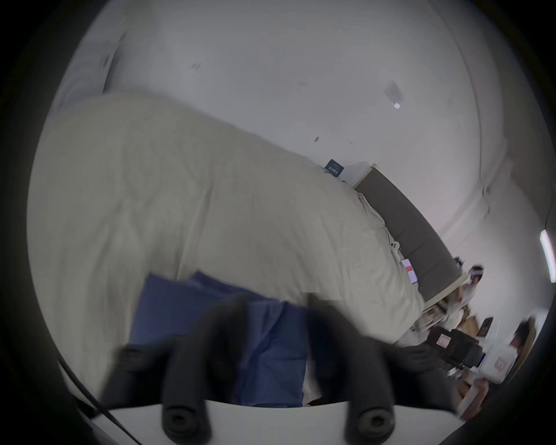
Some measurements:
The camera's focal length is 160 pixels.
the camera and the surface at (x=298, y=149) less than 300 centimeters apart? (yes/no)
yes
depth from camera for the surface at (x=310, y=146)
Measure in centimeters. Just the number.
116.1
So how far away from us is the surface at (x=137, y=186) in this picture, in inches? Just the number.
8.8
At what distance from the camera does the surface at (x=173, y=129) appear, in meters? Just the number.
0.424
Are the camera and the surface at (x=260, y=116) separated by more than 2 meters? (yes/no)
no
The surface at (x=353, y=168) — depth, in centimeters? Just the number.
137.5
